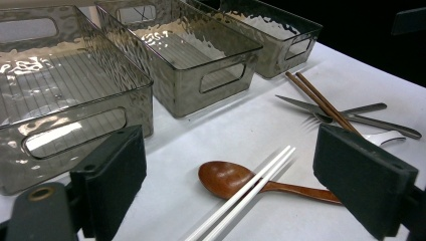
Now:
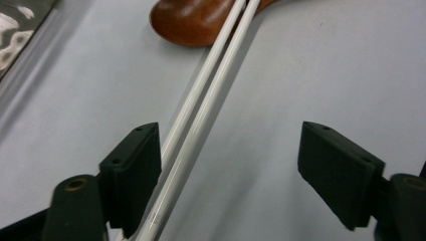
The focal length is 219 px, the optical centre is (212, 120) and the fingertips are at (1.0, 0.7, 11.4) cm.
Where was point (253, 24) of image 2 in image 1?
[256, 197]
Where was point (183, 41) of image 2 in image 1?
[211, 189]
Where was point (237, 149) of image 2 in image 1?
out of view
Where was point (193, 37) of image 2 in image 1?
[218, 190]
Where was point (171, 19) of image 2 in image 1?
[209, 174]
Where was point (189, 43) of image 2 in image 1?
[214, 192]
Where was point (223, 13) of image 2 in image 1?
[240, 184]
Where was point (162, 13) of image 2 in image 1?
[206, 169]
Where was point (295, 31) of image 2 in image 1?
[280, 213]
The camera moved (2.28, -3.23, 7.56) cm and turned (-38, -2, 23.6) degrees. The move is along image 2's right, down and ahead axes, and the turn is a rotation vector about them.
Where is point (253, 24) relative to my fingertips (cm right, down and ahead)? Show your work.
In image 1: (256, 197)
Lens distortion: small
Corrected for the turn = (256, 197) rotated by (38, 2, -23.6) degrees = (262, 23)
Disparity in x = 262 − 253 = 9 px, too small to triangulate
Depth ≈ 14.7 cm
Right of the camera = (x − centre x) × depth / focal length = (253 − 212) × 14.7 / 219 = 2.8 cm
Down from the camera = (y − centre y) × depth / focal length = (24 − 120) × 14.7 / 219 = -6.4 cm
Offset = (right, down, depth) − fingertips = (2.8, -6.4, 14.7) − (1.0, 0.7, 11.4) = (1.8, -7.1, 3.3) cm
Between the fingers? no
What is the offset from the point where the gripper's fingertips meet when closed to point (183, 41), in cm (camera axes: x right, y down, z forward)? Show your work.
In image 1: (211, 189)
Lens distortion: small
Corrected for the turn = (211, 189) rotated by (38, 2, -23.6) degrees = (216, 35)
Disparity in x = 216 − 183 = 33 px
Pixels from centre = 216 − 212 = 4 px
Depth = (focal length × move right − pixels from centre × move ahead) / disparity = (219 × 2.28 − 4 × 7.56) / 33 = (499.32 − 30.24) / 33 = 469.08 / 33 = 14.2 cm
Right of the camera = (x − centre x) × depth / focal length = (183 − 212) × 14.2 / 219 = -1.9 cm
Down from the camera = (y − centre y) × depth / focal length = (41 − 120) × 14.2 / 219 = -5.1 cm
Offset = (right, down, depth) − fingertips = (-1.9, -5.1, 14.2) − (1.0, 0.7, 11.4) = (-2.9, -5.8, 2.8) cm
Between the fingers? no
